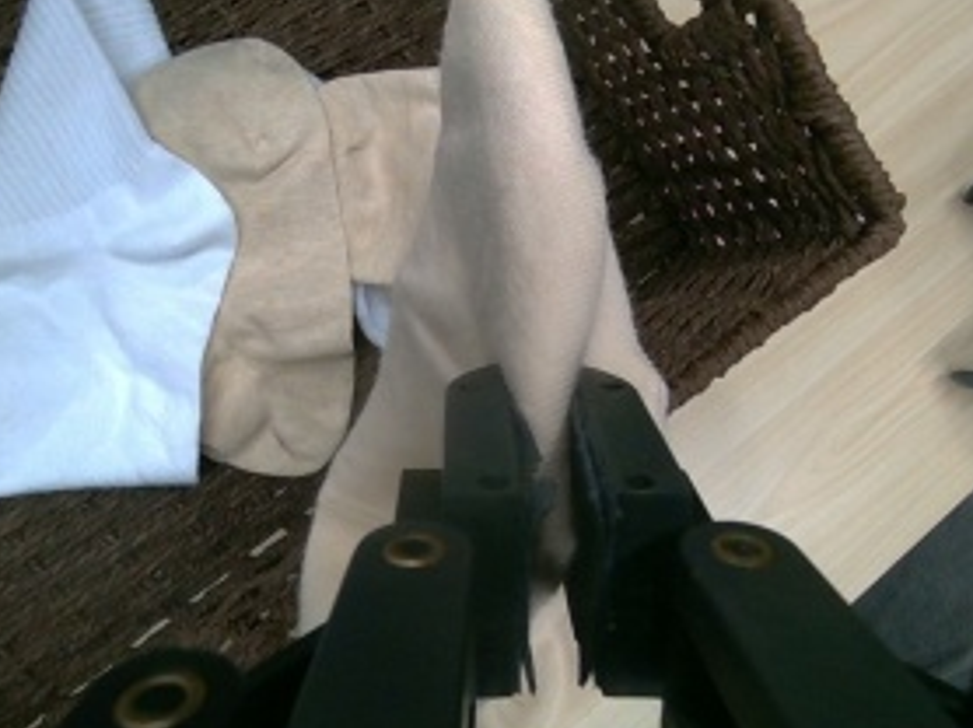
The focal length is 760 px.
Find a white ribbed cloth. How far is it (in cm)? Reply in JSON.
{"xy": [99, 225], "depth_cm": 25.9}
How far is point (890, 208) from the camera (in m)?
0.233
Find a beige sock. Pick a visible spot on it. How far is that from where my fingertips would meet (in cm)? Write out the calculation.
Where the fingertips would meet: at (527, 432), depth ~ 11.4 cm
Beige sock: at (229, 99), depth ~ 25.7 cm
Ahead = object depth - fingertip depth = 25.7 - 11.4 = 14.3 cm
Right of the fingertips ~ -8.9 cm
Down from the fingertips ~ -10.3 cm
Straight-line distance = sqrt(ahead**2 + right**2 + down**2) = sqrt(14.3**2 + (-8.9)**2 + (-10.3)**2) = 19.7 cm
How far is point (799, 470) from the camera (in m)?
0.375
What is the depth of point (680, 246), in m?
0.341
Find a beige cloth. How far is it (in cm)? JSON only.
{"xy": [509, 292], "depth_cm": 10.4}
